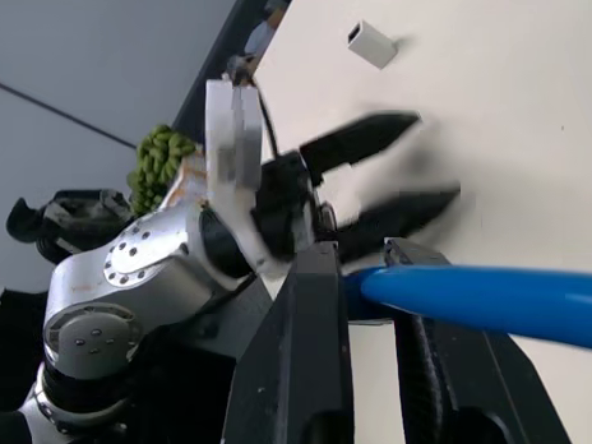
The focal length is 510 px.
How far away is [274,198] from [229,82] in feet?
0.202

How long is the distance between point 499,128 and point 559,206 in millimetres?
63

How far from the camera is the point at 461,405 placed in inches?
2.37

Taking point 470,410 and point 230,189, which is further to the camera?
point 230,189

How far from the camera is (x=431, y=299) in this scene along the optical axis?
0.062 m

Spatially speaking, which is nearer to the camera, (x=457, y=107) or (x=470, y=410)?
(x=470, y=410)

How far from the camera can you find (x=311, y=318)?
0.070 m

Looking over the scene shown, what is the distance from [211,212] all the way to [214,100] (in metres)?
0.075

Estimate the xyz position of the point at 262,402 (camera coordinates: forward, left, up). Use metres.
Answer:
(0.062, 0.004, -0.022)

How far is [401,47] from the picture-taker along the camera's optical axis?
379 millimetres

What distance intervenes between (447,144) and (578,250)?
111 millimetres

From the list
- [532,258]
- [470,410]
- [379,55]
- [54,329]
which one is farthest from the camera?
[379,55]

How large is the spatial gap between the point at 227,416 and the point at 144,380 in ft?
1.033

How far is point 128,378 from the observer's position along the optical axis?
329mm

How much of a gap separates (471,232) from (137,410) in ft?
0.860

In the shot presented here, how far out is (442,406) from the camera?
0.061 metres

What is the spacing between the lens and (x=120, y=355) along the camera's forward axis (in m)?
0.307

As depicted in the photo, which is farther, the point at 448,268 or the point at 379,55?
the point at 379,55

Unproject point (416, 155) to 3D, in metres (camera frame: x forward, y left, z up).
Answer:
(0.311, -0.075, 0.042)

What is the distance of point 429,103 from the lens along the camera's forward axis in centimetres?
32.0

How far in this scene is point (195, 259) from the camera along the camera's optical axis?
0.922 feet

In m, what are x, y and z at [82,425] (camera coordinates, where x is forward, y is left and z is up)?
(0.338, 0.141, -0.134)

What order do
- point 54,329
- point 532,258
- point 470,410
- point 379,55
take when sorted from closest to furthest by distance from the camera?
point 470,410
point 532,258
point 54,329
point 379,55
